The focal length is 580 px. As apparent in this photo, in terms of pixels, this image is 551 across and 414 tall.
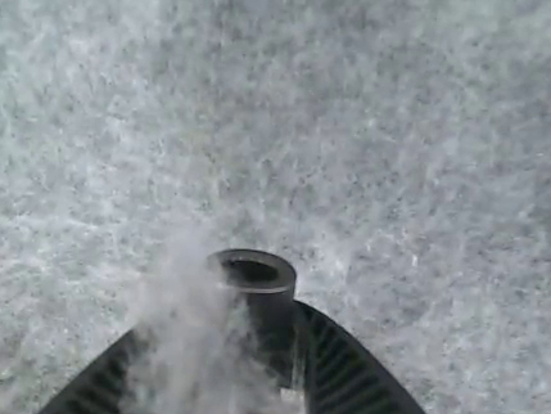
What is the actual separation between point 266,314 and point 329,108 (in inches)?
2.22

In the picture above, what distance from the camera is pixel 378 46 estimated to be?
139 mm

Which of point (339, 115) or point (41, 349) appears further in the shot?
point (41, 349)

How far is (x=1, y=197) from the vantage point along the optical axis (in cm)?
15.9

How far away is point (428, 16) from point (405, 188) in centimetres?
4.1

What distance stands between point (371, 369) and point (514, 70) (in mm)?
78

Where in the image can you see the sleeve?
(265,313)

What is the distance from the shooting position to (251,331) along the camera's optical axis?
11.2 centimetres

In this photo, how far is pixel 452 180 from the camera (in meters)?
0.142

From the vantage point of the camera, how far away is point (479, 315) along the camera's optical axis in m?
0.148

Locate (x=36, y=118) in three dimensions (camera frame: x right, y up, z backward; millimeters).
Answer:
(-63, 23, -153)

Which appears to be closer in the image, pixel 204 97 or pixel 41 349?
pixel 204 97

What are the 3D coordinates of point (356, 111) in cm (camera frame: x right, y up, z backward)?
(2.0, 2.3, -14.2)

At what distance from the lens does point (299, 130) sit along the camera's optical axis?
0.144m

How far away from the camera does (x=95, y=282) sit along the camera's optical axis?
0.160 metres

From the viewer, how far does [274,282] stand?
0.115 m

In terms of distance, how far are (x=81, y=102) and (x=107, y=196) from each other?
2.5 cm

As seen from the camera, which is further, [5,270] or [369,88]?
[5,270]
